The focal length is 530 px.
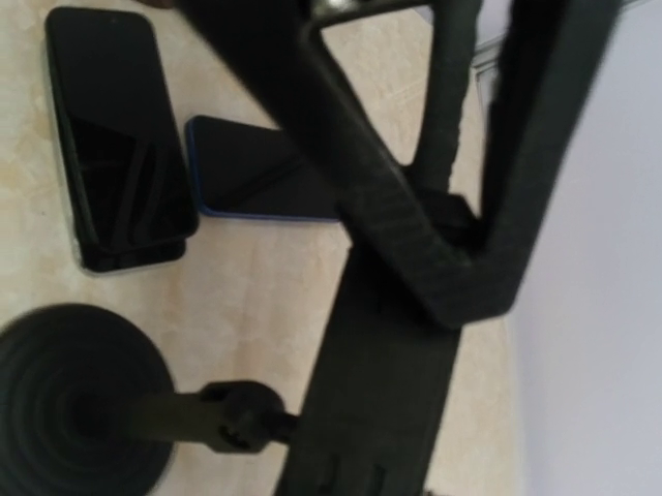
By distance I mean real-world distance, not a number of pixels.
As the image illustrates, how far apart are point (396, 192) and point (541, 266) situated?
2.123 ft

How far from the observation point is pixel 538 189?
0.261 ft

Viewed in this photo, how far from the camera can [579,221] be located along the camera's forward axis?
2.105ft

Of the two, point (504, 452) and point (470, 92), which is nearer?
point (504, 452)

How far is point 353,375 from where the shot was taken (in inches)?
3.92

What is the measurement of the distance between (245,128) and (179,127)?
52mm

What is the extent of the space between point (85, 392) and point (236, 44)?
229 mm

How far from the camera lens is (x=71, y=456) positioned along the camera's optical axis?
8.85 inches

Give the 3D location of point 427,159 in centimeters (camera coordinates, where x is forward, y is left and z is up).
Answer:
(14.8, -2.9, 2.5)

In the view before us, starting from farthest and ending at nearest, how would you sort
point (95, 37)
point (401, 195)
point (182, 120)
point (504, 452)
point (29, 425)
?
point (504, 452)
point (182, 120)
point (95, 37)
point (29, 425)
point (401, 195)

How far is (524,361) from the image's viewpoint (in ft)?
2.120

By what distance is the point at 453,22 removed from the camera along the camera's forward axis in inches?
5.26

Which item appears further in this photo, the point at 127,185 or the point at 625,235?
the point at 625,235

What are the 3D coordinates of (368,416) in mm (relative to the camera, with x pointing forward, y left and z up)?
(98, -8, -32)

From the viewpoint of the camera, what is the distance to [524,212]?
3.23 inches

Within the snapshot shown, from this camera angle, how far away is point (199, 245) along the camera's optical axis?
33.1 centimetres

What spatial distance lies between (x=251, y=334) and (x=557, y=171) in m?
0.289

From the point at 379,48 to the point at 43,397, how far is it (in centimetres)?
49.4

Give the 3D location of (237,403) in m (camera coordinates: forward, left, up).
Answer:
(0.139, 0.024, -0.042)

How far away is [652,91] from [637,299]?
0.900ft

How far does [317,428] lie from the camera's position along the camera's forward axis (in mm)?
98

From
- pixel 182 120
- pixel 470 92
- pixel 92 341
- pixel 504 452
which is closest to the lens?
pixel 92 341

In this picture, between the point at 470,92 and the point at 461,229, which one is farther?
the point at 470,92
